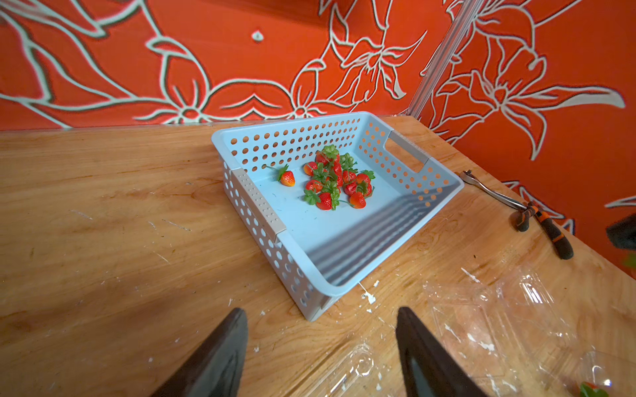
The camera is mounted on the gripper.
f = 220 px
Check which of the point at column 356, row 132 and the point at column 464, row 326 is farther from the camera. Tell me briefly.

It's the point at column 356, row 132.

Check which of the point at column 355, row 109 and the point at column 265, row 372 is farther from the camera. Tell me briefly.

It's the point at column 355, row 109.

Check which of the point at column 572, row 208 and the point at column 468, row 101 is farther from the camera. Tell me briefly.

It's the point at column 468, row 101.

